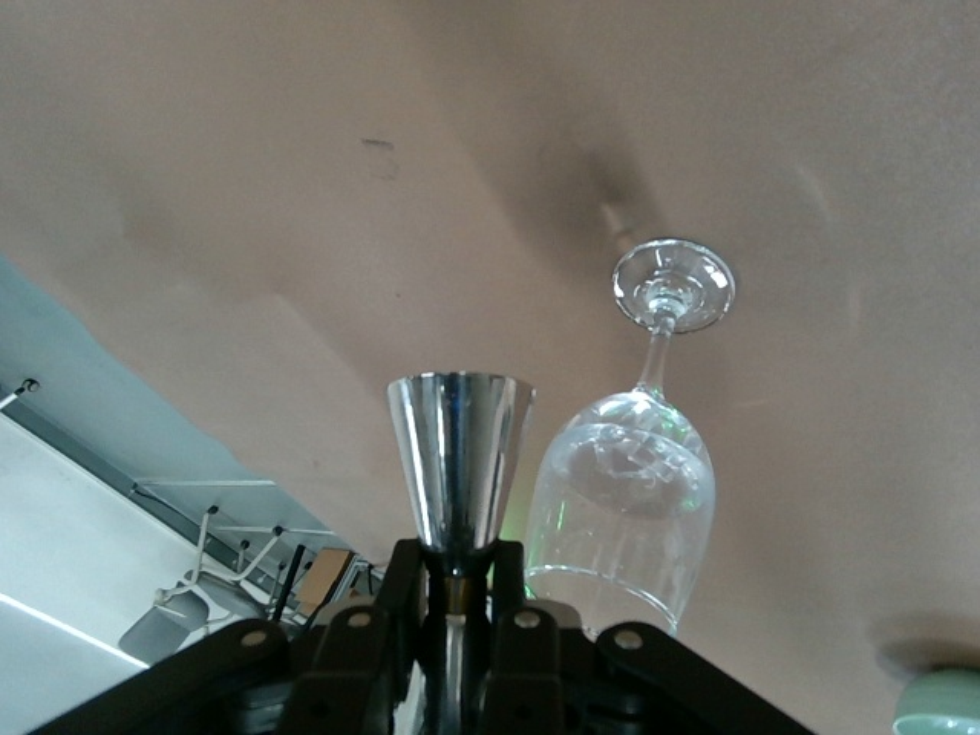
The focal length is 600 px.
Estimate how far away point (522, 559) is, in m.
0.150
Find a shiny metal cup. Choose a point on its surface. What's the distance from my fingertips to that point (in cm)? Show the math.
Where the fingertips would meet: pixel (457, 598), depth ≈ 16.4 cm
Shiny metal cup: pixel (457, 420), depth ≈ 14.2 cm
Forward = object depth - fingertip depth = 14.2 - 16.4 = -2.2 cm
Right of the fingertips ≈ 0.1 cm
Down from the fingertips ≈ -5.1 cm
Total distance = sqrt(forward^2 + right^2 + down^2) = sqrt((-2.2)^2 + 0.1^2 + (-5.1)^2) = 5.6 cm
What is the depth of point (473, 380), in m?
0.142
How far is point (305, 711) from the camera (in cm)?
8.5
